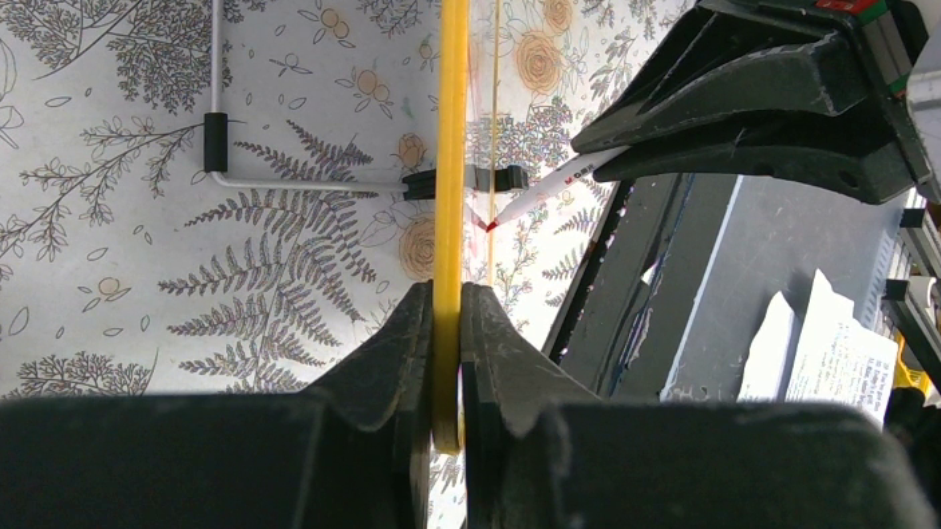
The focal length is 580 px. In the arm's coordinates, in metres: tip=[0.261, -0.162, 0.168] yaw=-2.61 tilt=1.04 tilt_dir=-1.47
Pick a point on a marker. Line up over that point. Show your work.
Marker: at (580, 165)
Spot straight below the gripper: (270, 270)
Error right in the picture ~ 0.108 m
Error up in the picture ~ 0.049 m
Picture right, in the arm's axes = (cos(yaw), sin(yaw)) = (cos(-2.61), sin(-2.61)) = (-0.862, -0.507)
Picture up, in the arm's axes = (-sin(yaw), cos(yaw)) = (0.507, -0.862)
Move = error right * picture right + error up * picture up = 0.108 * (-0.862, -0.507) + 0.049 * (0.507, -0.862) = (-0.068, -0.097) m
Goal = tip + move = (0.261, -0.162) + (-0.068, -0.097) = (0.193, -0.259) m
Distance to move = sqrt((-0.068)**2 + (-0.097)**2) = 0.118 m
Lined up before moving (within 0.02 m)? 0.118 >= 0.02, so no
